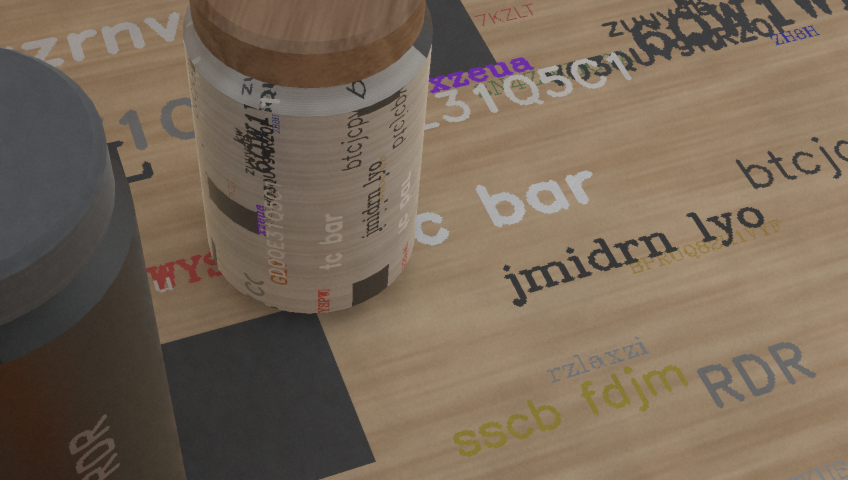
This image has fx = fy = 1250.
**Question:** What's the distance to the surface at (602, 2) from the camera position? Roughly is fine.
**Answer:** 47 centimetres.

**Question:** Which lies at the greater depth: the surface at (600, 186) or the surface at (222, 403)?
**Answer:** The surface at (600, 186).

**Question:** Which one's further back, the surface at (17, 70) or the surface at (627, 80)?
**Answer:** The surface at (627, 80).

